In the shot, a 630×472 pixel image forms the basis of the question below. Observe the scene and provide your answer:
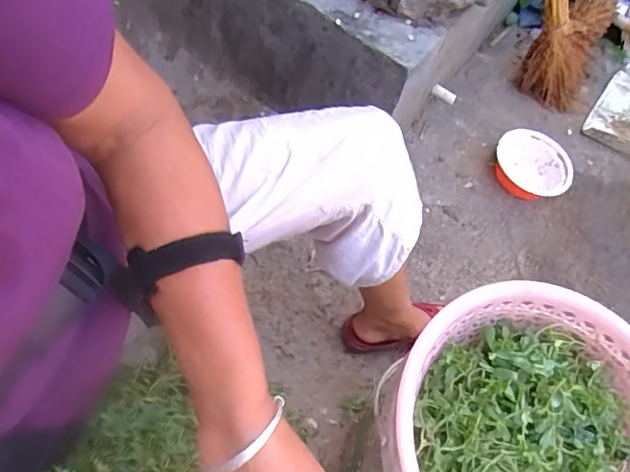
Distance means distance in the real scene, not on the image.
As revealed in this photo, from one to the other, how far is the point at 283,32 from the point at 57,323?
73.7cm

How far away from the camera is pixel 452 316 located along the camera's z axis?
0.56 meters

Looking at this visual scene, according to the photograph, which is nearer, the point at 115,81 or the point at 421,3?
the point at 115,81

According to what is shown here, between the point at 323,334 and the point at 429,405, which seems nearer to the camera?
the point at 429,405

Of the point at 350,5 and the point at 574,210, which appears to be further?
the point at 574,210

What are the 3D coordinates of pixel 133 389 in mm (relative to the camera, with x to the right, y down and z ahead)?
(-259, 218, 743)

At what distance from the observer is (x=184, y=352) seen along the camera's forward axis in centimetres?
36.0

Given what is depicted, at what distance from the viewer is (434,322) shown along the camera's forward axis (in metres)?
0.56

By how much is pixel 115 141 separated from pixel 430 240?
79.3 cm

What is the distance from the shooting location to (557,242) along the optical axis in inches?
42.18

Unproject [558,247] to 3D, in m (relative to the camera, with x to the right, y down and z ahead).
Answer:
(0.493, 0.023, 1.057)

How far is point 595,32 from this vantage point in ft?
4.03

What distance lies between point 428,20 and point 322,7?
0.18 m

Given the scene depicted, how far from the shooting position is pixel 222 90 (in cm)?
115.0

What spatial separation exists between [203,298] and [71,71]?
6.16 inches

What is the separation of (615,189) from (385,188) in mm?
824

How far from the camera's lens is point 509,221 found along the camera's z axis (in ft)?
3.62

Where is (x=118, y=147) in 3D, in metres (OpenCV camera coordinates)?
(-0.134, -0.060, 0.356)

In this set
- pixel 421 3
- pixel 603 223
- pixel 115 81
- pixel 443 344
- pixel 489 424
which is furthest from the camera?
pixel 603 223

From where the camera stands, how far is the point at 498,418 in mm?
533

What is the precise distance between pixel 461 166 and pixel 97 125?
938mm

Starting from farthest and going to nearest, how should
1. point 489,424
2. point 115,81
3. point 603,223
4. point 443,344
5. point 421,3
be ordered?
point 603,223, point 421,3, point 443,344, point 489,424, point 115,81

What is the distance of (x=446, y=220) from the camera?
1077 mm
